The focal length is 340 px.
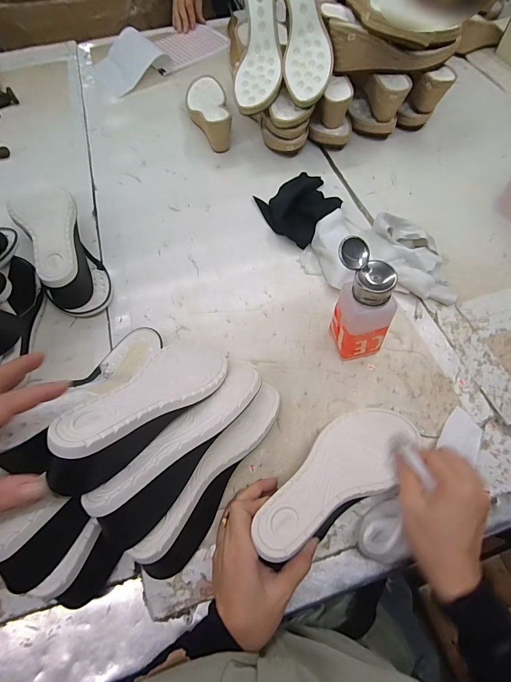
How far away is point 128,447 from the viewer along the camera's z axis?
32.2 cm

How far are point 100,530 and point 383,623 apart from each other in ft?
1.052

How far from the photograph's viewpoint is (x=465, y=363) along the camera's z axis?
433 mm

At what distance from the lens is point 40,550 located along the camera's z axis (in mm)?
291

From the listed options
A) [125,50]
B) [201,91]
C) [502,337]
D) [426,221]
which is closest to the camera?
[502,337]

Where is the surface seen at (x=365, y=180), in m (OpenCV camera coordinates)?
(0.194, -0.284, 0.596)

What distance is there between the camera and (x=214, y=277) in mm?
515

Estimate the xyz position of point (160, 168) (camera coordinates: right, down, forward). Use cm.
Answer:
(-18.1, -32.7, 63.9)

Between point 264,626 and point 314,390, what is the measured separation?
0.236m

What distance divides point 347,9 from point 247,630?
2.901ft

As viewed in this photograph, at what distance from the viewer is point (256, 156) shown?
2.096ft

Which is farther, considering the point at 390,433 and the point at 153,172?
the point at 153,172

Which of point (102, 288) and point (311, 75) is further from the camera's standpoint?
point (311, 75)

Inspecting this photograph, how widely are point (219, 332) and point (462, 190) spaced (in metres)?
0.475

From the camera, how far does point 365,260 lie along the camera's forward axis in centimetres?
34.2

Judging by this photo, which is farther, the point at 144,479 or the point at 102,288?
the point at 102,288

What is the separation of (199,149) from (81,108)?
1.004 ft

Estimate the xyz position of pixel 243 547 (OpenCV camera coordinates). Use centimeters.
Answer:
(-1.0, 18.3, 29.8)

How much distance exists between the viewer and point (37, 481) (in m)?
0.238

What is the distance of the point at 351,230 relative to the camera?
0.512 m

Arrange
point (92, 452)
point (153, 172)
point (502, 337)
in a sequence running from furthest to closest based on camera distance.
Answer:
point (153, 172)
point (502, 337)
point (92, 452)

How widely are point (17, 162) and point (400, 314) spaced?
749 mm

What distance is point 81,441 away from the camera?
269 mm
